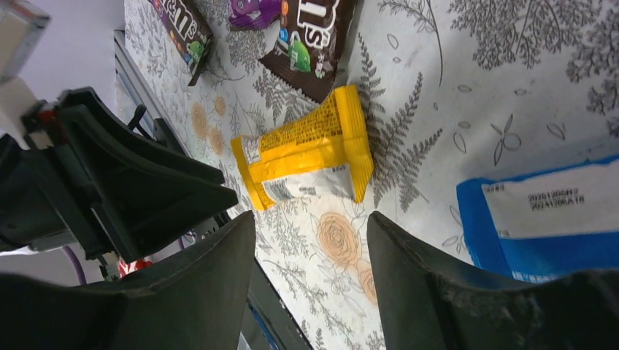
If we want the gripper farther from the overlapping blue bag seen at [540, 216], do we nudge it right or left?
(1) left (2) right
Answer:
1
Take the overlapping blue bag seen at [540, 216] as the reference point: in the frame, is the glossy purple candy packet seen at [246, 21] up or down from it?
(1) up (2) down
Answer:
1
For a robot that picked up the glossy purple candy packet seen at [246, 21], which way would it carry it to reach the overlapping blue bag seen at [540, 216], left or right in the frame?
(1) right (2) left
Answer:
1
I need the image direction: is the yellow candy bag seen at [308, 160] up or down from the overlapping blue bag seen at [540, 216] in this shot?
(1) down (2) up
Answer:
2
